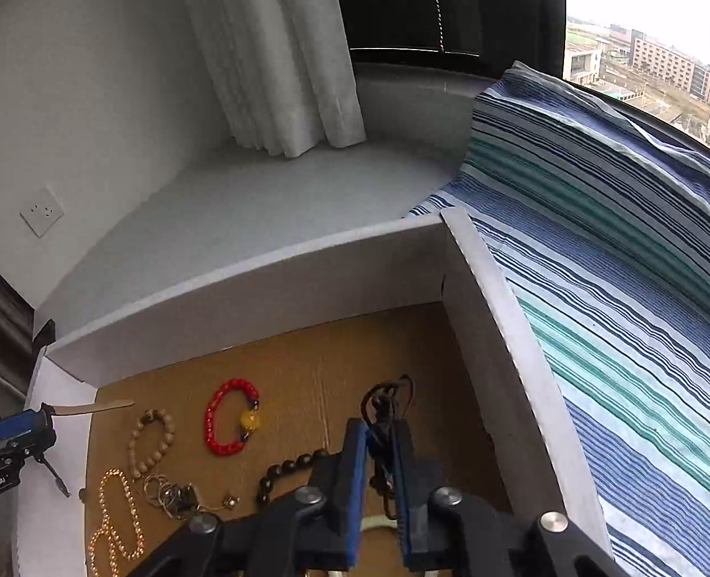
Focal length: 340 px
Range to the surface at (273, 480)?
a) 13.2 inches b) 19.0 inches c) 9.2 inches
c
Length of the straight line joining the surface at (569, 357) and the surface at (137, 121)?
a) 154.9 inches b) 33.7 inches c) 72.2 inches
b
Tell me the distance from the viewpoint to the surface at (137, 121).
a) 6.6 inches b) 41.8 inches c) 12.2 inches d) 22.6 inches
d
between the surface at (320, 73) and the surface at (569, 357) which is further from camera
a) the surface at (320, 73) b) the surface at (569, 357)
a
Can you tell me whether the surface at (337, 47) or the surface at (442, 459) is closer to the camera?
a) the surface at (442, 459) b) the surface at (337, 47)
a
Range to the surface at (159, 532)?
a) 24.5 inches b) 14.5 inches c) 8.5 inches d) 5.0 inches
c
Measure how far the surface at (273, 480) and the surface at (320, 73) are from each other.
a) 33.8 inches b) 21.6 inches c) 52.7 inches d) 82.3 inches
b
